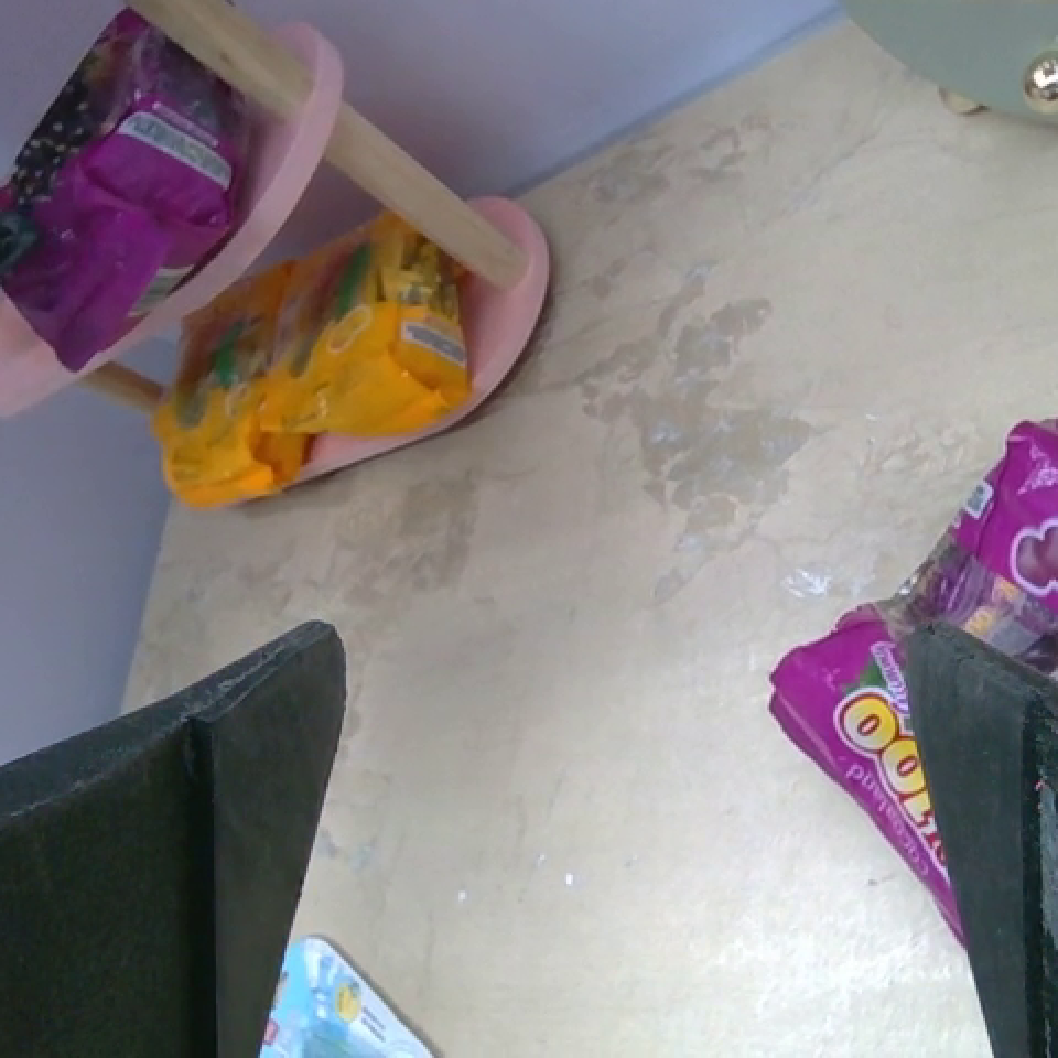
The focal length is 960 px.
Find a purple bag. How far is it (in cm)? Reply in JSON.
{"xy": [133, 155], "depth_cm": 43.5}
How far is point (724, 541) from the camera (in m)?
0.474
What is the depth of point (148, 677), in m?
0.766
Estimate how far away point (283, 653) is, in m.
0.126
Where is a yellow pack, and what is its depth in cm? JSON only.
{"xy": [366, 380], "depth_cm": 55.0}
